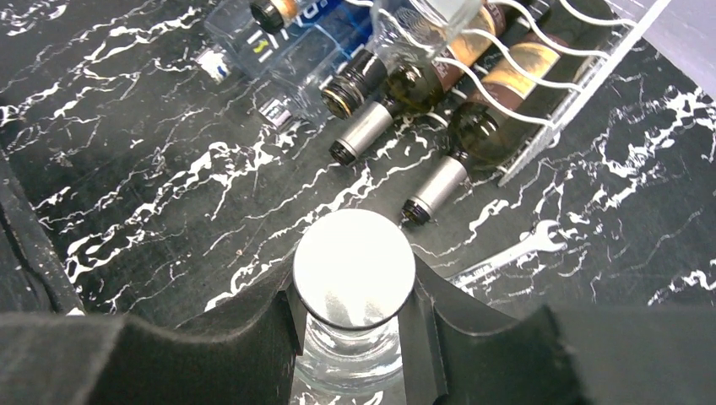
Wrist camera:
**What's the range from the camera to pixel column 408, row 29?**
31.5 cm.

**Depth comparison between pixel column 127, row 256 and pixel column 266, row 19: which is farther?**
Pixel column 127, row 256.

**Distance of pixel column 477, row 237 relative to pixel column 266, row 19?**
28.5 cm.

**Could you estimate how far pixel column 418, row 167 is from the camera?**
40.9 cm.

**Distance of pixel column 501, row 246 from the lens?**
38.4 cm.

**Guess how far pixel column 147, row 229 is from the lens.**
39.7 cm.

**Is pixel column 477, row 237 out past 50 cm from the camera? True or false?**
False.

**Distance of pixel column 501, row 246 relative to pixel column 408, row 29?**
23.4 cm.

